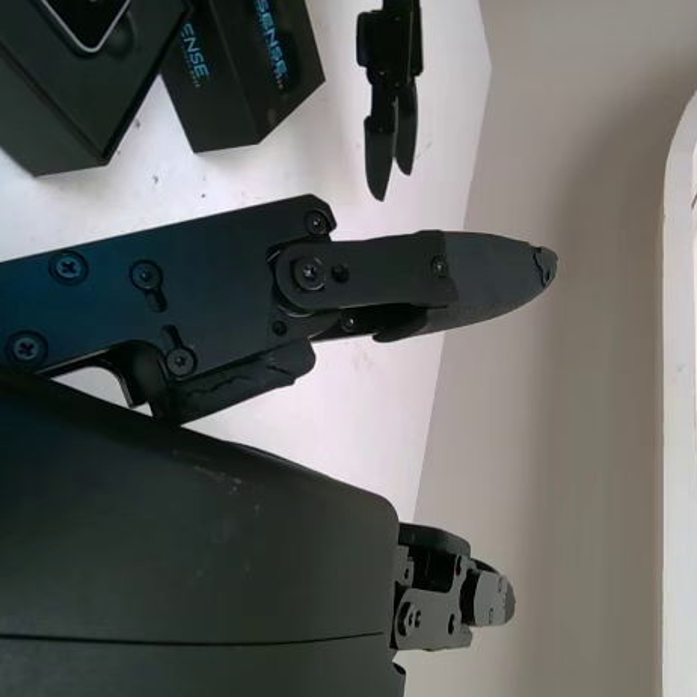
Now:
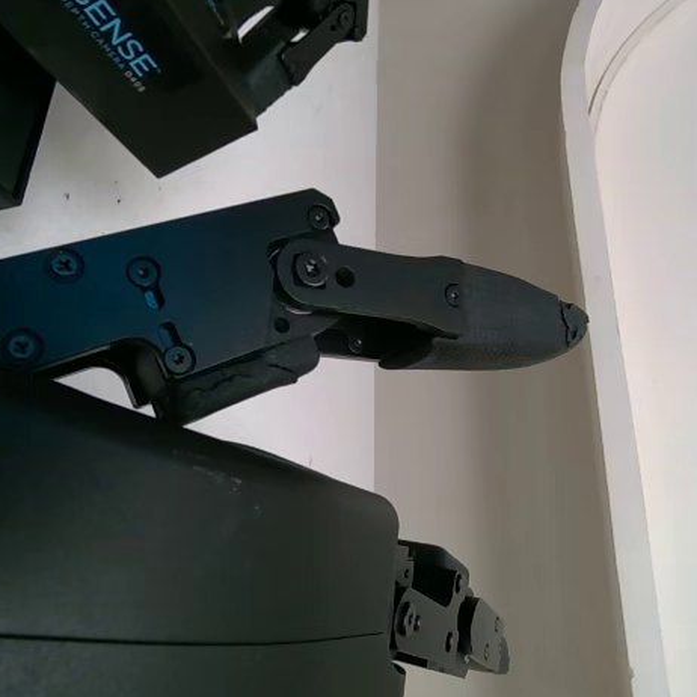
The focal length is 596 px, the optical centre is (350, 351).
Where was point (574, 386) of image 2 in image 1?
[635, 477]
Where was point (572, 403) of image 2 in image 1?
[631, 494]
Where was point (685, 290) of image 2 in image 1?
out of view
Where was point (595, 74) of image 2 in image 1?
out of view
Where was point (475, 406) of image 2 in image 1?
[527, 478]
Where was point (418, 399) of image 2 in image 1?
[469, 460]
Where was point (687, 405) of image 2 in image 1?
out of view
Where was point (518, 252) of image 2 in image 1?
[597, 330]
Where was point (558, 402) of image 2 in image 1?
[617, 490]
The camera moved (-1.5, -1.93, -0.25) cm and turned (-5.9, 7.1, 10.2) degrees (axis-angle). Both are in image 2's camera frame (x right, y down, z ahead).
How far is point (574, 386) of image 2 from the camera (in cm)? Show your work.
Match in image 1: (635, 477)
Lens distortion: small
With the camera's turn undone = (635, 477) rotated by (5.9, -7.1, -10.2) degrees = (558, 367)
Disparity in y = 367 - 386 = -19 px
Pixels from centre = 367 - 351 = 16 px
Depth = (focal length · move down - pixels from centre · move ahead) / disparity = (596 · (-1.93) - 16 · (-0.25)) / (-19) = (-1150.28 - (-4)) / (-19) = -1146.28 / (-19) = 60.3 cm
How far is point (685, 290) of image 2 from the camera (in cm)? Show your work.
Match in image 1: out of view, so can't triangulate
Depth by eye ≈ 62.5 cm
